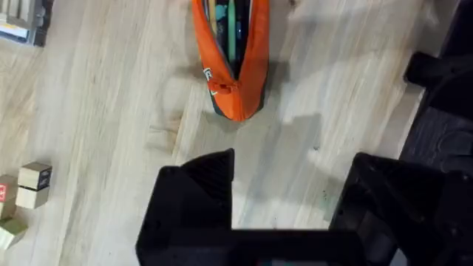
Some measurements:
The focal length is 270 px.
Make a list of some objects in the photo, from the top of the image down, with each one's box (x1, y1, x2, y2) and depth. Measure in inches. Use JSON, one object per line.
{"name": "orange pencil case", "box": [192, 0, 269, 121], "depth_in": 13.6}
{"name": "green pen", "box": [228, 0, 236, 67], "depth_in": 14.7}
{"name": "small wooden block", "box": [18, 163, 52, 191], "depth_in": 16.2}
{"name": "small wooden block", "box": [16, 187, 50, 209], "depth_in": 16.3}

